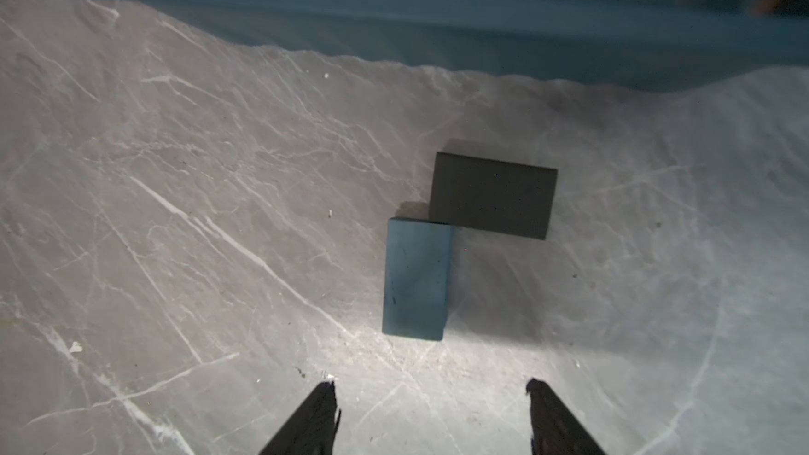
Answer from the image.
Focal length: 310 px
Question: Suppose the picture is drawn on a screen starting at its top row. Which shows up first, the blue eraser located at [417, 278] or the dark eraser located at [493, 195]?
Answer: the dark eraser

Question: Which of the blue eraser located at [417, 278] or the dark eraser located at [493, 195] would a wiper moving downward from the image's top border reach sooner?
Answer: the dark eraser

